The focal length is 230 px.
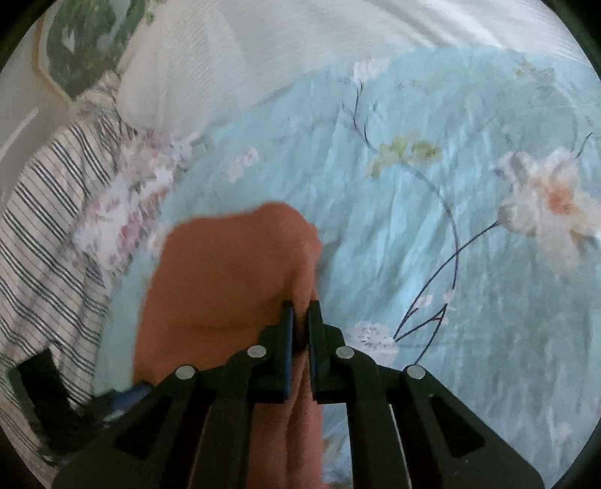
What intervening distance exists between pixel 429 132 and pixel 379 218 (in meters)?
0.10

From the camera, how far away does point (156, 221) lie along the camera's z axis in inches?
17.96

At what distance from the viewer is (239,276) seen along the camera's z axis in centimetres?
14.1

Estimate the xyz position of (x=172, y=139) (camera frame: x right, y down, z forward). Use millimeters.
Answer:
(-350, -301, 521)

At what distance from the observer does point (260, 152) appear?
11.92 inches

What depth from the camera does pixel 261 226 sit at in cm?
14.8

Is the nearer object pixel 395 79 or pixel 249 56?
pixel 395 79

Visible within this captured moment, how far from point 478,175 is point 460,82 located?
13.8 cm

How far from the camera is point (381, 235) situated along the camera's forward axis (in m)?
0.16

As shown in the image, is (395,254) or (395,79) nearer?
(395,254)

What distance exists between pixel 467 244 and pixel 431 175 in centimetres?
6.7

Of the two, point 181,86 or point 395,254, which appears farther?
point 181,86

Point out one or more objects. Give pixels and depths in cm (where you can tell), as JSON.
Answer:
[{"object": "flowered pillow", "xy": [124, 211], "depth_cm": 44.3}, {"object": "dark-striped blanket", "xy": [49, 226]}]

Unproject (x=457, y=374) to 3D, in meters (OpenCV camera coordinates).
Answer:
(0.085, 0.068, 0.089)

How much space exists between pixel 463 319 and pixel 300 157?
22.3 centimetres

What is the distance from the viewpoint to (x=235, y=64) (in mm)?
302

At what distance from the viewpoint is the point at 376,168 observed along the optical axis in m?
0.19

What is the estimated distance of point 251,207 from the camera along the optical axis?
0.26 m
